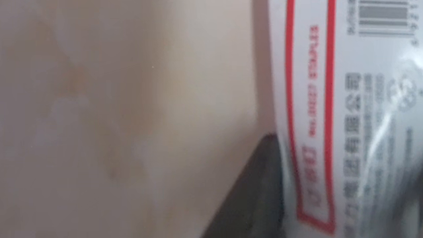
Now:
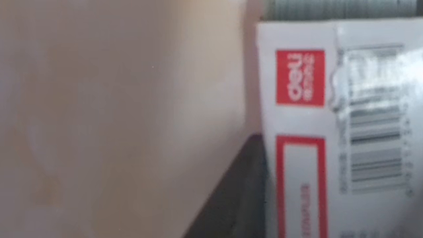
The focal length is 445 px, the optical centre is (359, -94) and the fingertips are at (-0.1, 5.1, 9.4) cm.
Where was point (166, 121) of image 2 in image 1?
[188, 15]
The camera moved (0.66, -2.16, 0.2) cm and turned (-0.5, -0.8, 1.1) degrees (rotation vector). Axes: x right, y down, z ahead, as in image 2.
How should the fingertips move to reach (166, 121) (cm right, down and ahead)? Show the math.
In image 1: (188, 15)
Lens distortion: small
With the camera's turn undone = (188, 15) rotated by (0.5, 0.8, -1.1) degrees = (198, 14)
Disparity in y = 14 − 121 = -107 px
Pixels from centre = 14 − (-94) = 108 px
Depth = (focal length × move down − pixels from centre × move ahead) / disparity = (445 × (-2.16) − 108 × 0.2) / (-107) = (-961.2 − 21.6) / (-107) = -982.8 / (-107) = 9.2 cm
Right of the camera ≈ -4.0 cm
Down from the camera ≈ 4.2 cm
From the fingertips = (right, down, depth) − fingertips = (-4.0, 4.2, 9.2) − (-0.1, 5.1, 9.4) = (-3.9, -0.9, -0.2) cm
Between the fingers? maybe
